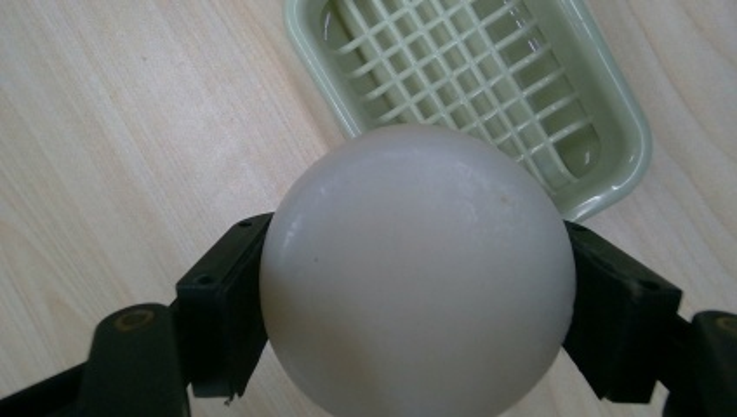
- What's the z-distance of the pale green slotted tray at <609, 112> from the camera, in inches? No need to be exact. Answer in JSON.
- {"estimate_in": 5}
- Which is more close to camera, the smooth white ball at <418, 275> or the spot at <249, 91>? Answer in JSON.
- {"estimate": "smooth white ball at <418, 275>"}
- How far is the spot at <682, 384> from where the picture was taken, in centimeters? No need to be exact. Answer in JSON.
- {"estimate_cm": 6}
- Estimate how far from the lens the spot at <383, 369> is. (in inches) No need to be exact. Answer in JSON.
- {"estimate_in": 3}
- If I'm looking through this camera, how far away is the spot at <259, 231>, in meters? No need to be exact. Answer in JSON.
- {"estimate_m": 0.09}
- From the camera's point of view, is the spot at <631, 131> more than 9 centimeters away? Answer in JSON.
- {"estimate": true}
